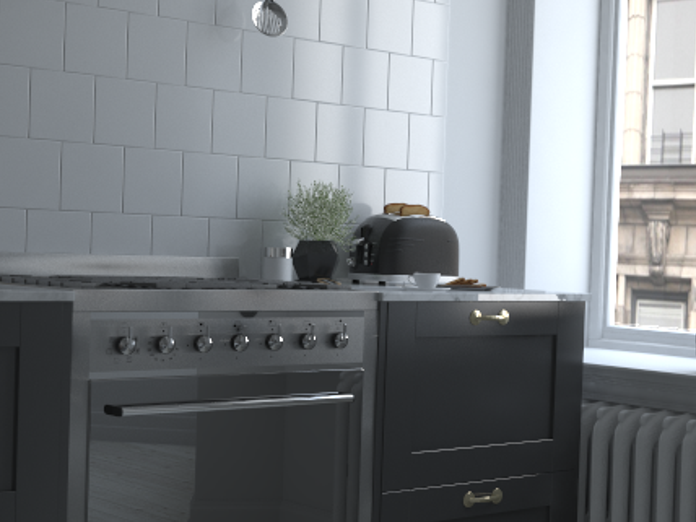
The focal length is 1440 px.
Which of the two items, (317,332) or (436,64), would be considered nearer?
(317,332)

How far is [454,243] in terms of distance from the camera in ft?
13.3

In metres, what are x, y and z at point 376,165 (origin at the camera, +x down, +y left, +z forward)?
(-0.28, -0.08, 4.18)

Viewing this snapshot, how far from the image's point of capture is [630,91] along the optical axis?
4.56 m

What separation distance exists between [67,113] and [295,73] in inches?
26.9

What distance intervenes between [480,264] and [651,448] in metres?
0.95

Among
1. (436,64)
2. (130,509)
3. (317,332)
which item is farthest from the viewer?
(436,64)

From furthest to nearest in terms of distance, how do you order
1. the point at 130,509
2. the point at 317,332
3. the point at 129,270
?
the point at 129,270 → the point at 317,332 → the point at 130,509

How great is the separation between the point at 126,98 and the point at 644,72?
5.61 ft

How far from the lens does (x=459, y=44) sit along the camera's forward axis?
436 cm

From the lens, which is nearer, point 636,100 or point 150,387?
point 150,387

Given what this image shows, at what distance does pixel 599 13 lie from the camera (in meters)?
4.61

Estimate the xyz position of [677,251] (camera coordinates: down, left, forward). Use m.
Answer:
(-0.03, -1.02, 4.39)

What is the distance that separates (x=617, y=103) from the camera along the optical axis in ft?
15.0

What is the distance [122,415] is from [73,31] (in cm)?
109

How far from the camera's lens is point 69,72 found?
3595mm

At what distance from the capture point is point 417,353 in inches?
138

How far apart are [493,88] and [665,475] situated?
140 centimetres

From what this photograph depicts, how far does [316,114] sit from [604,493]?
51.5 inches

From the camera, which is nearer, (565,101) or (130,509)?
(130,509)

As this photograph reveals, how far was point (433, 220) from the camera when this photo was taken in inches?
159

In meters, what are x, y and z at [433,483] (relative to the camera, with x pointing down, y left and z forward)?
(0.55, -0.21, 3.53)

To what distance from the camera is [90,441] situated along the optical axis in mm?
2969
